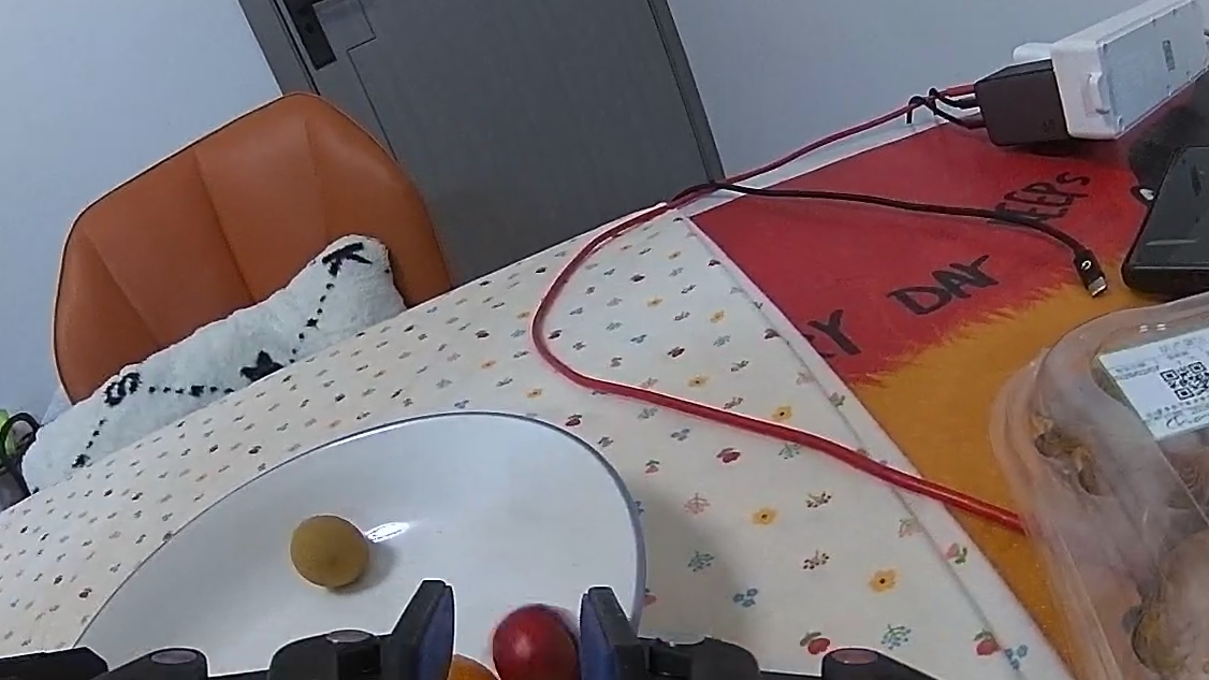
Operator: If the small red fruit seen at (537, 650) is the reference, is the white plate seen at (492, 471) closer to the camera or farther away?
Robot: farther
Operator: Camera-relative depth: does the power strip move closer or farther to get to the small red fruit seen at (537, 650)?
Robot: closer
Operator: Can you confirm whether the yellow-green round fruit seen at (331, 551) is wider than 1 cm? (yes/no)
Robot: yes
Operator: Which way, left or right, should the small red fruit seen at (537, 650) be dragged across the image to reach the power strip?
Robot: right
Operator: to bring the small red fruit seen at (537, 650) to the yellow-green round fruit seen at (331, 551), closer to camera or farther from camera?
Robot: farther
